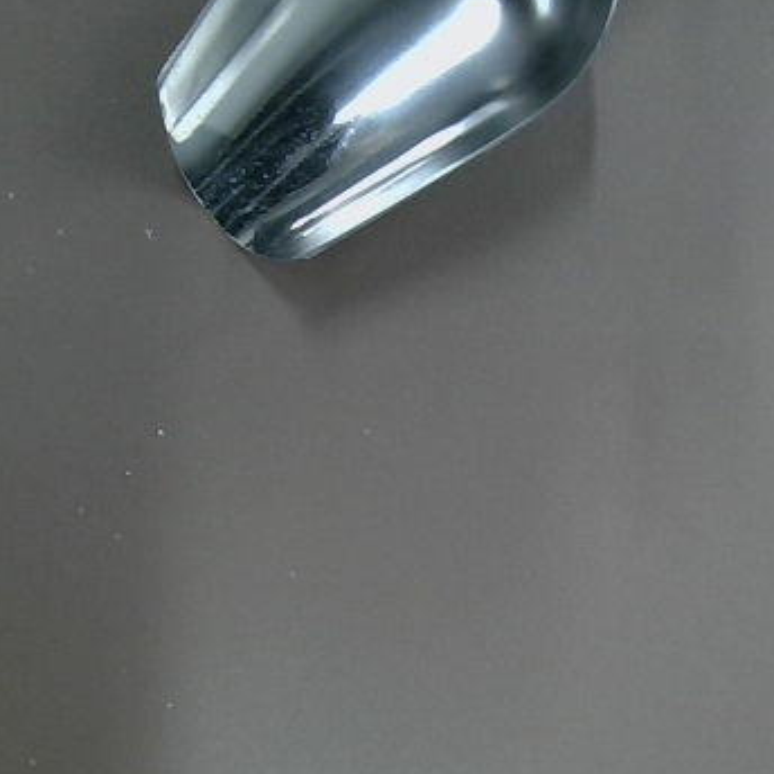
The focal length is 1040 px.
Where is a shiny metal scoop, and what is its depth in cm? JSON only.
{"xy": [338, 77], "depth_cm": 30.9}
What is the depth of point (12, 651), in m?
0.328
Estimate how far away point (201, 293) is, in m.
0.330
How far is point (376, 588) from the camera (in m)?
0.335
